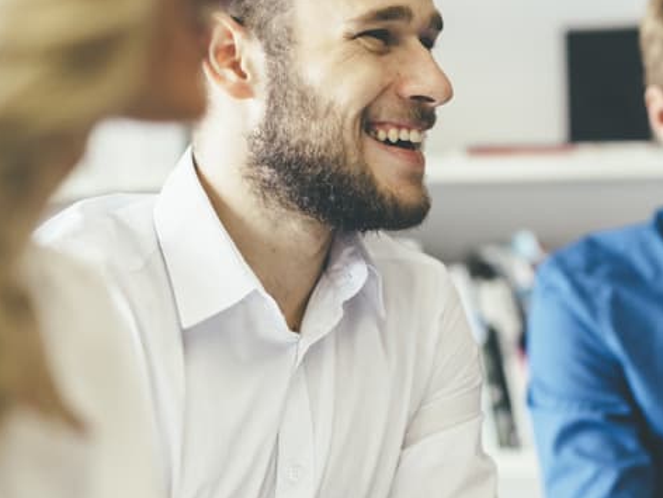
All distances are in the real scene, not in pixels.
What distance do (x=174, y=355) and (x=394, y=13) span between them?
46 cm

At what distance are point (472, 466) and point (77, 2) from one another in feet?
3.19

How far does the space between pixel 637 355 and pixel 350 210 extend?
0.49 meters

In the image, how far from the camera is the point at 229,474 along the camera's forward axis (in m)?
1.40

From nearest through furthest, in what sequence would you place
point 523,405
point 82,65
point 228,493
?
1. point 82,65
2. point 228,493
3. point 523,405

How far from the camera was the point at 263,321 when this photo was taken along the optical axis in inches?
56.6

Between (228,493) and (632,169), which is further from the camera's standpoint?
(632,169)

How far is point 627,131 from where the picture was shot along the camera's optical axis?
2.66 m

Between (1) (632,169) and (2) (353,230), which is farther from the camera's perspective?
(1) (632,169)

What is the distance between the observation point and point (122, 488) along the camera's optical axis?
74 centimetres

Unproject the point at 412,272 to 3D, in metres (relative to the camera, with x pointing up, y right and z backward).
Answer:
(-0.03, 0.09, -1.59)

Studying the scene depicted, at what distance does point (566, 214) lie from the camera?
9.01ft

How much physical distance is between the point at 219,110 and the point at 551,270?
1.76 ft

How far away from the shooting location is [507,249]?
2.62m

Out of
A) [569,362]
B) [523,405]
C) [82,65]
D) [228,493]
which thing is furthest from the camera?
[523,405]

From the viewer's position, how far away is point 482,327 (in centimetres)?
247

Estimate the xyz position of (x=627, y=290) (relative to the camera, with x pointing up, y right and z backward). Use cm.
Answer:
(-5, 39, -184)

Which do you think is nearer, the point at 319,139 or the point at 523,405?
the point at 319,139

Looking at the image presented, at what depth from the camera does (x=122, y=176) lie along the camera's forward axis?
8.04ft

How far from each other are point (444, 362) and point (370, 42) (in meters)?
0.37

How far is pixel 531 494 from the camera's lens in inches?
109

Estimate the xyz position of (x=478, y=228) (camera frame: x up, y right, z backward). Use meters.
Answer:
(0.04, 0.29, -2.72)

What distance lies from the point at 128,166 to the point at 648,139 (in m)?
0.97
